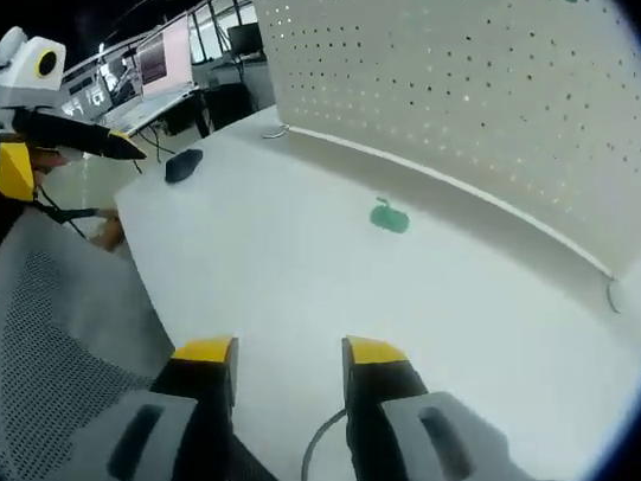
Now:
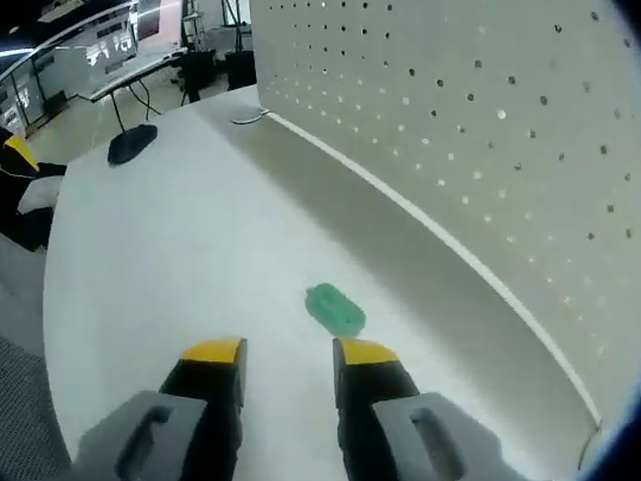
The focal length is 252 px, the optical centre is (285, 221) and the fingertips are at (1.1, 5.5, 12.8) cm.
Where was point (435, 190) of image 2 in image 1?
[440, 153]
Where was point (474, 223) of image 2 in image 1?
[477, 170]
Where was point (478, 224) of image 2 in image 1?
[481, 171]
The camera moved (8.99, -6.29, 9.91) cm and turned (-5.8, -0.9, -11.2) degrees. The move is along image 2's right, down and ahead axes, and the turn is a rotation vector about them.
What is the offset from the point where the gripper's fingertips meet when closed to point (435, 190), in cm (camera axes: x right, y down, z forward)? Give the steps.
In image 1: (440, 153)
Lens distortion: too large to triangulate
Estimated depth: about 18.7 cm
Right of the camera: about 12.9 cm
Down from the camera: about -2.7 cm
Offset = (right, down, depth) - fingertips = (12.9, -2.7, 18.7) - (1.1, 5.5, 12.8) = (11.8, -8.2, 5.9) cm
Would the fingertips close on that exact spot? no
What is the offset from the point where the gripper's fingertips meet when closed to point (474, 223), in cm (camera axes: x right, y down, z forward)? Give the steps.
In image 1: (477, 170)
Lens distortion: too large to triangulate
Estimated depth: about 16.2 cm
Right of the camera: about 15.4 cm
Down from the camera: about 0.2 cm
Offset = (right, down, depth) - fingertips = (15.4, 0.2, 16.2) - (1.1, 5.5, 12.8) = (14.3, -5.3, 3.4) cm
Would the fingertips close on that exact spot? no
